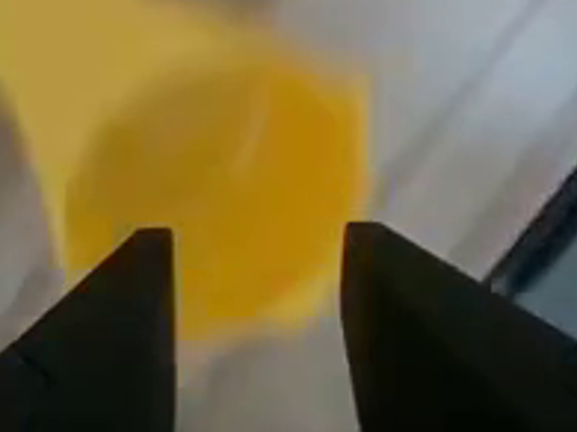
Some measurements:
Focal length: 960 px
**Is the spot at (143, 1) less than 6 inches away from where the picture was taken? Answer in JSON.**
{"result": false}

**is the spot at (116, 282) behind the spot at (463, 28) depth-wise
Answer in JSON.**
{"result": false}

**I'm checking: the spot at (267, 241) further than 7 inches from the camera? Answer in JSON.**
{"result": true}

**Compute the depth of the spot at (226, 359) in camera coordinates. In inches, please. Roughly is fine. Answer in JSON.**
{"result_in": 12}

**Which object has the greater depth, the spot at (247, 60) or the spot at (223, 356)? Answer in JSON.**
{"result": "spot at (223, 356)"}

